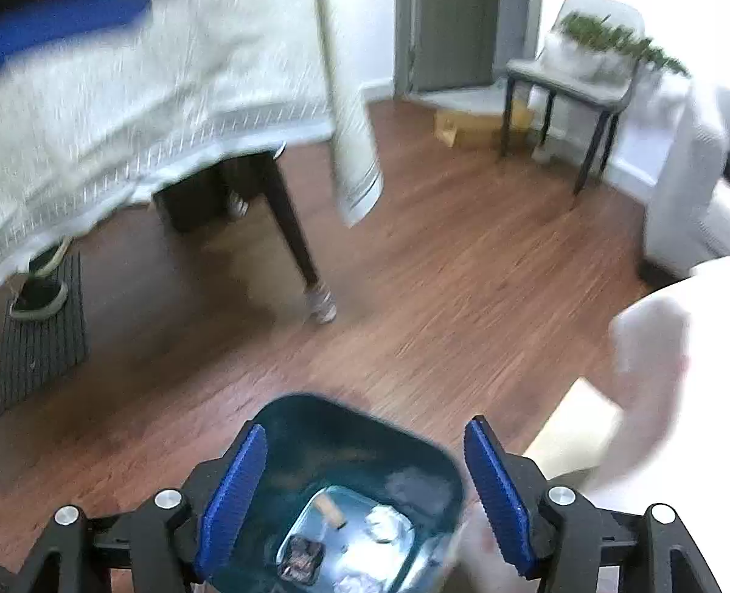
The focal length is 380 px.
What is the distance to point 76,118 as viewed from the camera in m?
0.26

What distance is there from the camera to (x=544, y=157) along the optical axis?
4.648 ft

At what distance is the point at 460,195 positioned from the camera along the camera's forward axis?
1176mm

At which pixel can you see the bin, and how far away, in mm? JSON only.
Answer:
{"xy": [341, 529], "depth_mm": 497}

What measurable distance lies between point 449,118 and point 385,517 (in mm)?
1565

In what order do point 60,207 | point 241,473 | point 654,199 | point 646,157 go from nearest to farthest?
point 241,473 → point 60,207 → point 654,199 → point 646,157

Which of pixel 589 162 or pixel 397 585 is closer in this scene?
pixel 397 585

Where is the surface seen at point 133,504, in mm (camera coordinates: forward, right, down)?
(512, -430, 374)

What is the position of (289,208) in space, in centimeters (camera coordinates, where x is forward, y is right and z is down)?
(62.6, -12.9, -15.3)

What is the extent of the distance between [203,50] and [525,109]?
1528mm

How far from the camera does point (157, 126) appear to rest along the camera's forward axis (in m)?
0.33

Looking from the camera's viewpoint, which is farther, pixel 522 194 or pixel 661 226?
pixel 522 194

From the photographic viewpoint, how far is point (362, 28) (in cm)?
165.4

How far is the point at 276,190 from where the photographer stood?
589 millimetres

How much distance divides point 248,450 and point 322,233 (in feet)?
3.18

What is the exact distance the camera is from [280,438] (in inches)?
16.08

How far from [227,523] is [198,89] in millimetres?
422

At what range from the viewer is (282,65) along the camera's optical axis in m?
0.37
